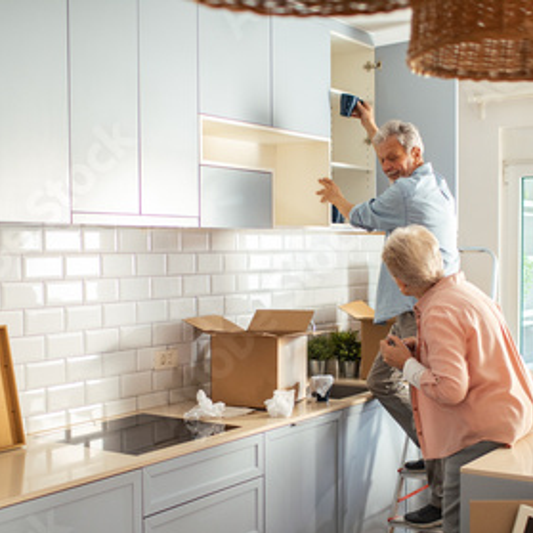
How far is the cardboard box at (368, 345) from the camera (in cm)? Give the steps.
Edges: (343, 304), (365, 379)
Physical span ≈ 39.3 cm
Span in the image = √((365 − 343)² + (379 − 304)²) = 78 px
Focal length ≈ 900 px
Distance = focal length × physical span / span in the image = 900 × 39.3 / 78 = 453.5 cm
